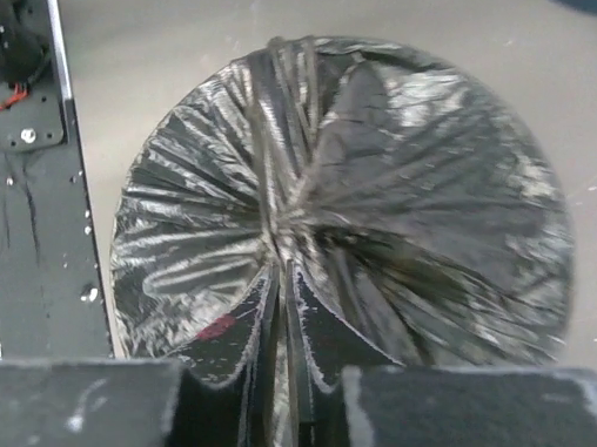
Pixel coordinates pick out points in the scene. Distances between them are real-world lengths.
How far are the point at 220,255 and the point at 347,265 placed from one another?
0.196 ft

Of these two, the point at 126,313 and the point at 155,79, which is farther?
the point at 155,79

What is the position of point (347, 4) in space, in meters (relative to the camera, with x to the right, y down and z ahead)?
(0.051, -0.232, 0.478)

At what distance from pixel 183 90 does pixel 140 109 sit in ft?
0.17

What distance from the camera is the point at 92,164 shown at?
0.49 metres

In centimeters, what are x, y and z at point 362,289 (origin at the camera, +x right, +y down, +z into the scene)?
(2.9, 3.0, 21.0)

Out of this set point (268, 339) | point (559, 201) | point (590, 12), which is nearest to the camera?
point (268, 339)

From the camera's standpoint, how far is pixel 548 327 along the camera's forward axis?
0.20 meters

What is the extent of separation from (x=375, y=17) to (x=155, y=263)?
378mm

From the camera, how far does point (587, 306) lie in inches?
17.90

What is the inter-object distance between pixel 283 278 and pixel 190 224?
0.348 ft

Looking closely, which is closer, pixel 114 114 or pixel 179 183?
pixel 179 183

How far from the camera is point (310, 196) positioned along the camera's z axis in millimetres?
201

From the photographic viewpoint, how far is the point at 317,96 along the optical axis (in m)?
0.22

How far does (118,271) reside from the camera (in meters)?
0.22

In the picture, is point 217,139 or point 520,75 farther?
point 520,75

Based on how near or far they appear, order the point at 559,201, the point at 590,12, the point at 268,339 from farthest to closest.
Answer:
the point at 590,12 → the point at 559,201 → the point at 268,339

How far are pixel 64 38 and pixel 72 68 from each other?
3.7 centimetres

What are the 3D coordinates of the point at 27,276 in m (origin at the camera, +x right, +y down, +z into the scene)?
(-0.286, 0.056, 0.480)

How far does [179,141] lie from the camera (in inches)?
8.75

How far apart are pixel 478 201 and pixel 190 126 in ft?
0.46

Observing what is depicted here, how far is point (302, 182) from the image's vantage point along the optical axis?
20.4cm

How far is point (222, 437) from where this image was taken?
46 millimetres
